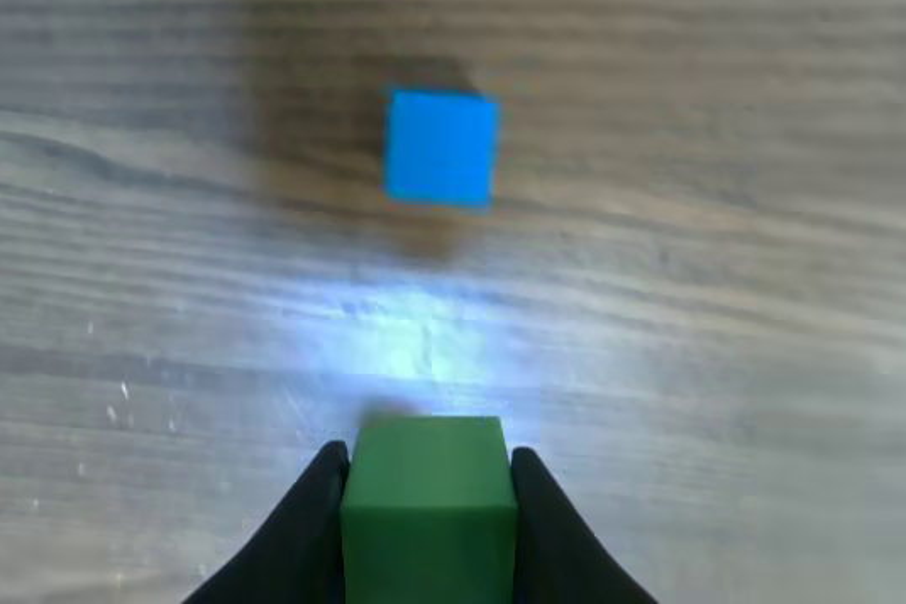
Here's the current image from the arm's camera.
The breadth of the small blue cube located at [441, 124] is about 1.0in.
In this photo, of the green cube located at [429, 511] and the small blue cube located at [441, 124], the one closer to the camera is the green cube.
